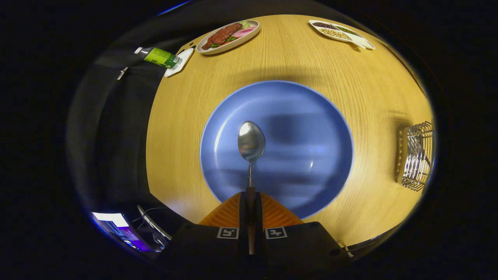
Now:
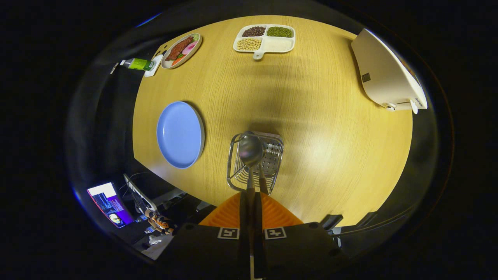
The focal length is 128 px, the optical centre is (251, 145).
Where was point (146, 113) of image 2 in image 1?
[170, 121]
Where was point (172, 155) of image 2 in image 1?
hidden
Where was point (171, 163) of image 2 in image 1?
hidden
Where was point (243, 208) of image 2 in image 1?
on the gripper
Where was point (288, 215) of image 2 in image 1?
on the gripper
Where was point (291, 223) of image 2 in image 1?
on the gripper
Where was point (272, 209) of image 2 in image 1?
on the gripper
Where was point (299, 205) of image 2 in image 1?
out of view
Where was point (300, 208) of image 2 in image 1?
out of view
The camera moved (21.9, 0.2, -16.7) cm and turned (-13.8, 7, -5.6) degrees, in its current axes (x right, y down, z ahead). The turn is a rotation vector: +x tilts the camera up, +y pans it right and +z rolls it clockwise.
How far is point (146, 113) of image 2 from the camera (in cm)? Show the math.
Same point in image 1: (170, 121)
Lens distortion: too large to triangulate
Depth: about 40.0 cm
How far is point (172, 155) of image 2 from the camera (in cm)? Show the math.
Same point in image 1: hidden, so can't triangulate
Depth: about 36.0 cm
